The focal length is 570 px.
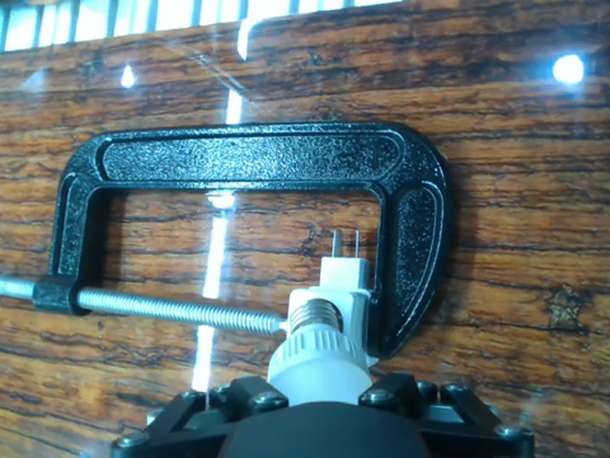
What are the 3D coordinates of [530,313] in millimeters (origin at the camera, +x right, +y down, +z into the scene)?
(122, 46, 306)

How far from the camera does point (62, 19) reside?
478 millimetres

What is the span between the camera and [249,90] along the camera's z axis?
0.395 m

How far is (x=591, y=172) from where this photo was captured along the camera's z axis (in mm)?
299

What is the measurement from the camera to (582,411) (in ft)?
0.955

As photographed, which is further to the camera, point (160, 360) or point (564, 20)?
point (160, 360)

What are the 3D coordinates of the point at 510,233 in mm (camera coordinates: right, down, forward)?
(114, 2, 314)

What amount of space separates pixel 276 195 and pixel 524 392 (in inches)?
7.50

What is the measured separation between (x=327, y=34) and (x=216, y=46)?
0.280 feet

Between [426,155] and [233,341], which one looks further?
[233,341]

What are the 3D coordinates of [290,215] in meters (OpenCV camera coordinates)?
(-0.009, -0.009, 0.374)

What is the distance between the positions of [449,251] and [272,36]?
7.52 inches

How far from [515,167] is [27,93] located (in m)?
0.394

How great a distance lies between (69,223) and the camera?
433 mm

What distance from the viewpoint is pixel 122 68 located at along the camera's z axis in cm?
44.6

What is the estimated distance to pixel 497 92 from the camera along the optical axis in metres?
0.324

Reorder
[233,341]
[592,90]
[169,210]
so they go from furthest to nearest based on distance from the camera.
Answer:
1. [169,210]
2. [233,341]
3. [592,90]

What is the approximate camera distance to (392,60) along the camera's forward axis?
1.160 feet

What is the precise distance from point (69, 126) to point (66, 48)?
0.213 feet

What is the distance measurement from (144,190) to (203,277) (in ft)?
0.273

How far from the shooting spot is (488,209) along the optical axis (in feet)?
1.051

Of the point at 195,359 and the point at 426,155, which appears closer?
the point at 426,155

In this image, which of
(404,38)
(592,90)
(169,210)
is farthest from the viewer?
(169,210)
